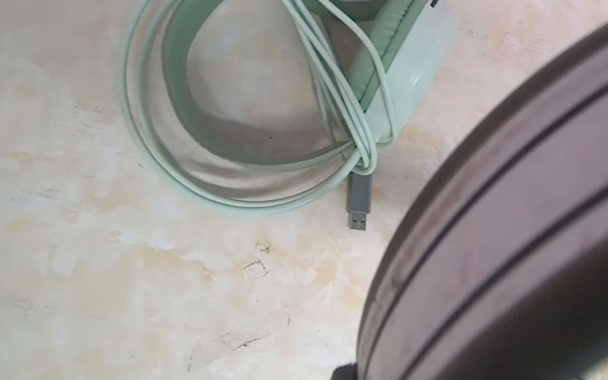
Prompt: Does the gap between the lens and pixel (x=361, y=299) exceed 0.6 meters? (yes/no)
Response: No

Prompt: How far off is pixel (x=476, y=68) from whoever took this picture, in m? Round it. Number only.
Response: 0.36

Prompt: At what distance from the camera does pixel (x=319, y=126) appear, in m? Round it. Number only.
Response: 0.34

